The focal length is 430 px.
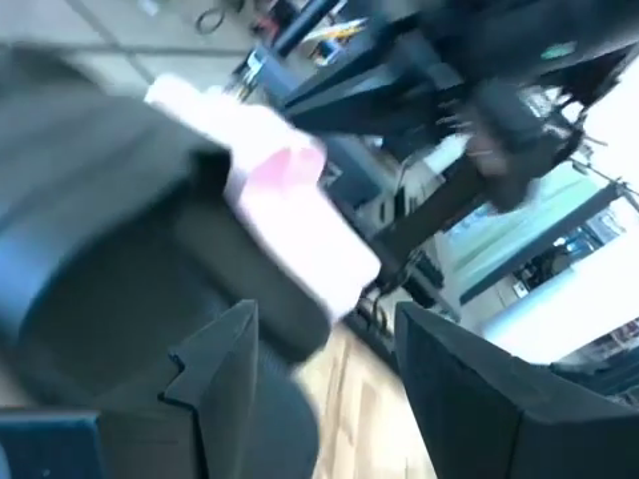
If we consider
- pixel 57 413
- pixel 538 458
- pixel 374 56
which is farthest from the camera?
pixel 374 56

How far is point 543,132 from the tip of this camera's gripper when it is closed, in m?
0.12

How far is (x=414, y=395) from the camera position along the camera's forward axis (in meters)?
0.10

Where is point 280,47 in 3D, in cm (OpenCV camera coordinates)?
(-9.9, -47.7, 106.7)

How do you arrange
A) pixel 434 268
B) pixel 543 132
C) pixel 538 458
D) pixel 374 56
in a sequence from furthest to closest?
pixel 434 268 > pixel 374 56 > pixel 543 132 > pixel 538 458

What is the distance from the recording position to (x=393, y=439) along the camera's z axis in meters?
0.59

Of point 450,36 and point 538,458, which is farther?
point 450,36

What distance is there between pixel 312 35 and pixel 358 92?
0.93 meters

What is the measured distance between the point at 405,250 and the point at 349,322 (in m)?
0.16

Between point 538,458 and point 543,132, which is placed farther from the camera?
point 543,132

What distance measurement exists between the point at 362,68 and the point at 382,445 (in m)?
0.49

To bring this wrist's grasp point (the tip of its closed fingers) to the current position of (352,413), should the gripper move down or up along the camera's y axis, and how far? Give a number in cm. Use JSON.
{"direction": "down", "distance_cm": 20.9}

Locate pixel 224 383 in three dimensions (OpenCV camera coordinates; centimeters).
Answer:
(-1.6, 2.5, 7.2)

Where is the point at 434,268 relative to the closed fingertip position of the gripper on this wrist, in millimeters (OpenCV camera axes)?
(302, 57, 1065)

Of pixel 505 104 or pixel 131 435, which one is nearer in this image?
pixel 131 435

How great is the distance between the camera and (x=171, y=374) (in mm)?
66

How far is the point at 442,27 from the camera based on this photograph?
8.89 inches

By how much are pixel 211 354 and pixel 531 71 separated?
0.22 m

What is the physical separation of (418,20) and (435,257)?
1.06m

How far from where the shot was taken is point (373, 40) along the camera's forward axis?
9.45 inches

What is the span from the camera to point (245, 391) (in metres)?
0.09

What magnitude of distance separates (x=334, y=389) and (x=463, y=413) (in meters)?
0.53

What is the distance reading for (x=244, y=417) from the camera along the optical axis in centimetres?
9.0

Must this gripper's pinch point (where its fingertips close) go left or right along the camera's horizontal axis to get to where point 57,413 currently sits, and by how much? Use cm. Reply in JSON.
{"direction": "left", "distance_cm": 2.4}

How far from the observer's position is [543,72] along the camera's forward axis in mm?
228

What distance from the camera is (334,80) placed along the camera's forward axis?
241mm

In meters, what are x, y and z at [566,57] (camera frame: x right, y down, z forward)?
(0.122, -0.090, 0.223)
